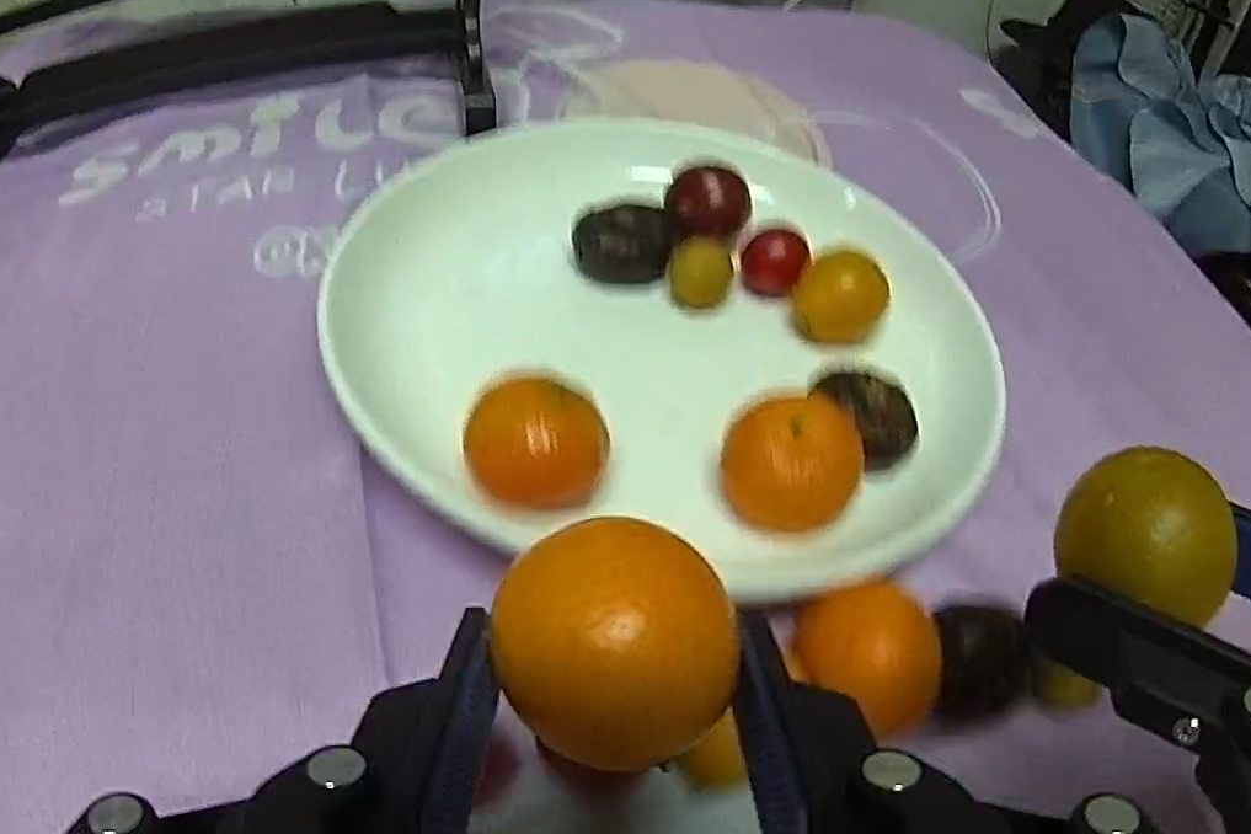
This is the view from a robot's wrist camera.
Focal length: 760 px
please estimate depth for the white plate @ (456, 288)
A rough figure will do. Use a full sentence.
In this image, the depth of the white plate @ (456, 288) is roughly 30 centimetres.

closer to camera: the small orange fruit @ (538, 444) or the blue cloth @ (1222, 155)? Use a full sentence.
Of the small orange fruit @ (538, 444) and the blue cloth @ (1222, 155), nearest the camera position is the small orange fruit.

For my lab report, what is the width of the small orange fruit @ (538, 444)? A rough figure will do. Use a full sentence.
The small orange fruit @ (538, 444) is roughly 4 centimetres across.

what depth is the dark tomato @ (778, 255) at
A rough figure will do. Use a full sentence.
Seen from the camera, the dark tomato @ (778, 255) lies at a depth of 30 centimetres.

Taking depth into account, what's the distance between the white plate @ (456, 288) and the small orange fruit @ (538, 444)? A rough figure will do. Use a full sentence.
Going straight from the white plate @ (456, 288) to the small orange fruit @ (538, 444) covers 11 centimetres.

